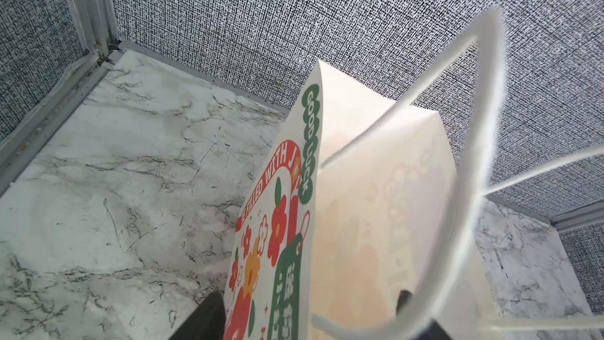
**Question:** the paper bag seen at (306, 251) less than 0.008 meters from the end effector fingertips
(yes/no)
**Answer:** no

